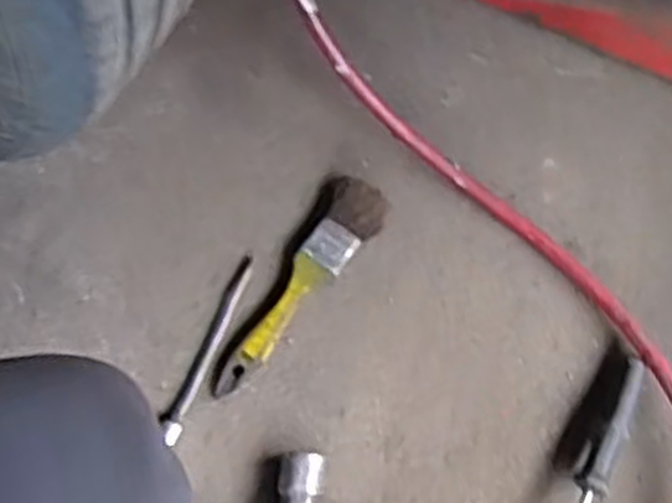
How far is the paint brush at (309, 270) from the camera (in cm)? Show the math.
Edge pixels: (348, 175), (220, 398)
Actual span across the view: about 18.6 cm
Apparent span = sqrt((348 - 220)^2 + (398 - 175)^2) = 257 px
Focal length: about 900 px
Distance from the camera = focal length * actual span / apparent span = 900 * 18.6 / 257 = 65.1 cm
